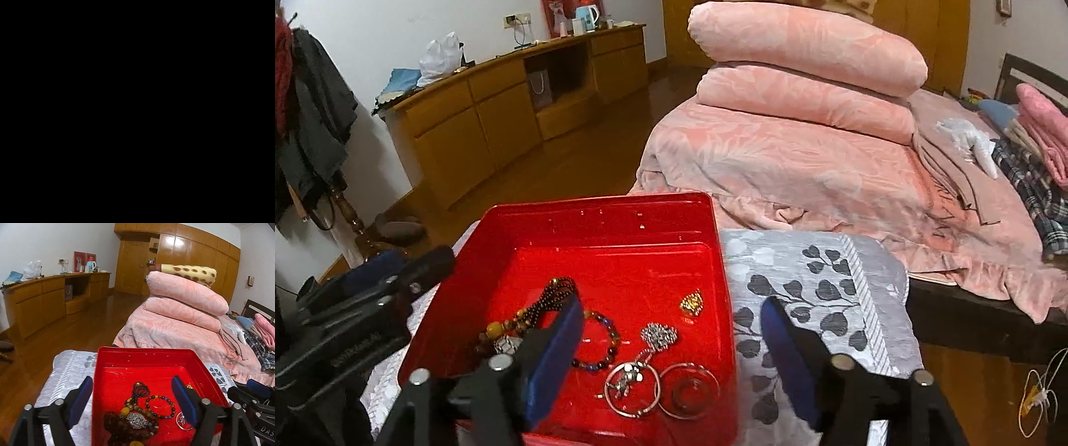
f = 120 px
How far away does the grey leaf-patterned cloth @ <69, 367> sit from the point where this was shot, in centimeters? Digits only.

26

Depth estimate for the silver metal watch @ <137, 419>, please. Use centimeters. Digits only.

17

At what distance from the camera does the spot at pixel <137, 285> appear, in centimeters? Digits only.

353

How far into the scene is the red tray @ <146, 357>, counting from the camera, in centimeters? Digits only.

29

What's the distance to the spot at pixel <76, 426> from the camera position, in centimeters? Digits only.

15

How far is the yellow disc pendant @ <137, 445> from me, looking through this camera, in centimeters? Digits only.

13

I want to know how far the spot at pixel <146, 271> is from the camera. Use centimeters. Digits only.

328

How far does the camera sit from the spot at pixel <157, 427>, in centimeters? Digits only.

17

